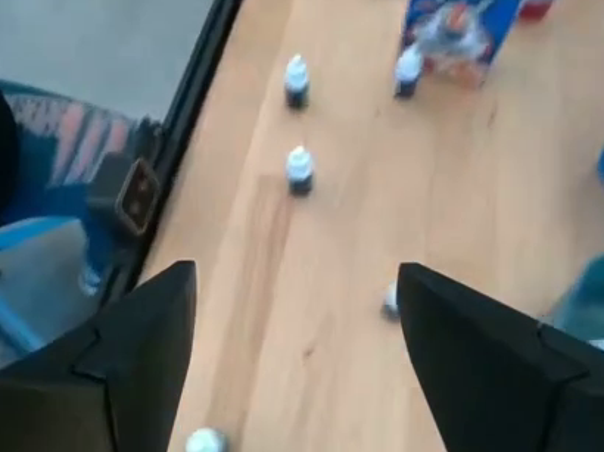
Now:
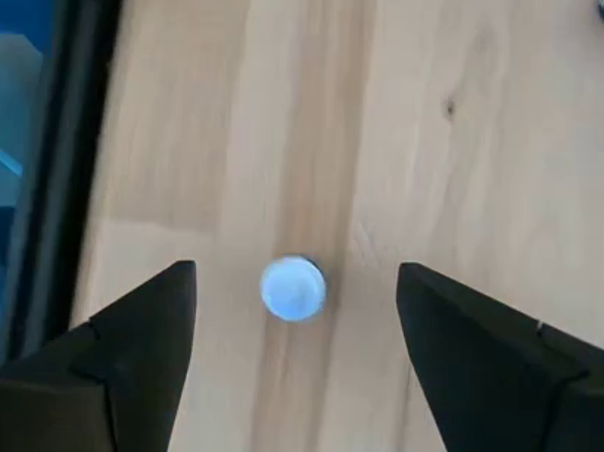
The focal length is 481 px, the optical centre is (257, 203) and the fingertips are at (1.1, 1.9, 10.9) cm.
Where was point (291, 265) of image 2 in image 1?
[204, 433]
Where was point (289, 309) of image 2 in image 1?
out of view
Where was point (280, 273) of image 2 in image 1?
[197, 436]
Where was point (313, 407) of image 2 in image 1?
out of view
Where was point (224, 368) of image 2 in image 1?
out of view
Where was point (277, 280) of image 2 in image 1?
[195, 440]
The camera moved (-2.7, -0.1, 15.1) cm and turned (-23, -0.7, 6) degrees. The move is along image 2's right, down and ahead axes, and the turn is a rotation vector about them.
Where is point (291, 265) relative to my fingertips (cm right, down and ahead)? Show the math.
Match in image 1: (204, 433)
Lens distortion: small
Without the rotation = (204, 433) rotated by (23, 0.7, -6) degrees = (227, 228)
Parallax in x = 227 - 291 = -64 px
Pixels from centre = 227 - 257 = -30 px
Depth = (focal length × move right - pixels from centre × move ahead) / parallax = (481 × (-2.7) - (-30) × 15.1) / (-64) = (-1298.7 - (-453)) / (-64) = -845.7 / (-64) = 13.2 cm
Right of the camera = (x - centre x) × depth / focal length = (291 - 257) × 13.2 / 481 = 0.9 cm
Down from the camera = (y - centre y) × depth / focal length = (265 - 203) × 13.2 / 481 = 1.7 cm
Offset = (right, down, depth) - fingertips = (0.9, 1.7, 13.2) - (1.1, 1.9, 10.9) = (-0.2, -0.2, 2.3) cm
Between the fingers? no
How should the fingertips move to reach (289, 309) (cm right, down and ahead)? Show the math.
Match in image 1: out of view, so can't triangulate
Depth by eye ≈ 12.8 cm
Right of the camera = (x - centre x) × depth / focal length = (289 - 257) × 12.8 / 481 = 0.9 cm
Down from the camera = (y - centre y) × depth / focal length = (309 - 203) × 12.8 / 481 = 2.8 cm
Offset = (right, down, depth) - fingertips = (0.9, 2.8, 12.8) - (1.1, 1.9, 10.9) = (-0.2, 0.9, 1.9) cm
Between the fingers? maybe
